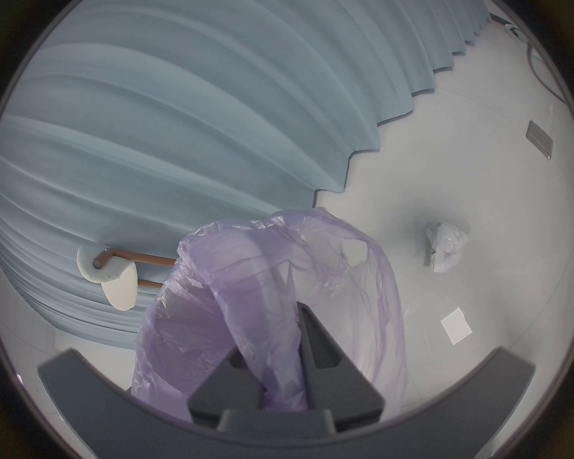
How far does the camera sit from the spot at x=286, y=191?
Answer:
0.524 m.
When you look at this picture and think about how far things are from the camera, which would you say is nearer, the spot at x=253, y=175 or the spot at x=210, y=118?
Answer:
The spot at x=210, y=118.
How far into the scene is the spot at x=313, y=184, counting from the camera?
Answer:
0.567 m.
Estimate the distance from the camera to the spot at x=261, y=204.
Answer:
0.491 m.
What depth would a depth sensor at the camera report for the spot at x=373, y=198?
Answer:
0.483 m.
